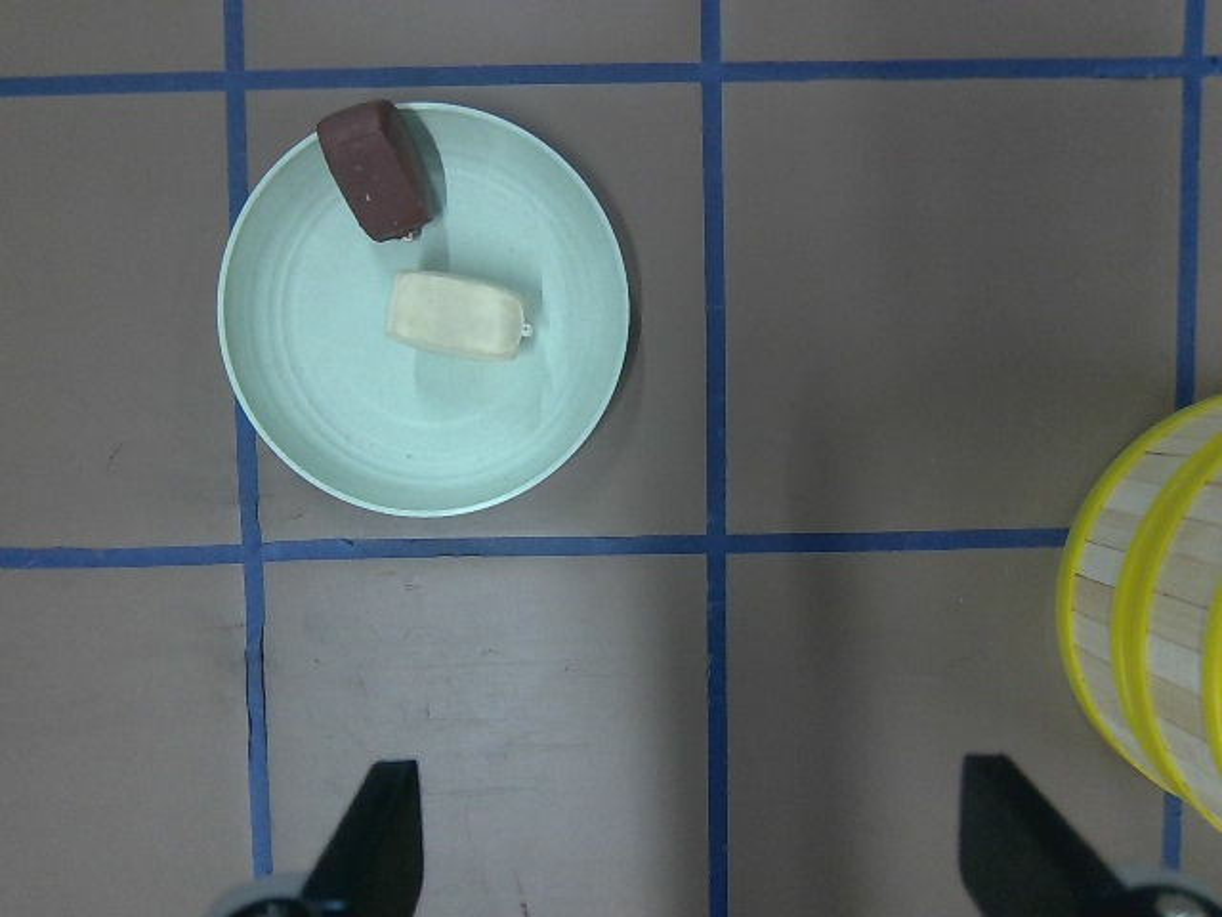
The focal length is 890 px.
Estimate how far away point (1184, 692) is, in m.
0.372
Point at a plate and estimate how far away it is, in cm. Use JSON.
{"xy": [442, 430], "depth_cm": 45.4}
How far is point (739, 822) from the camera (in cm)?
46.7
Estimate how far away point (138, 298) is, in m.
0.454
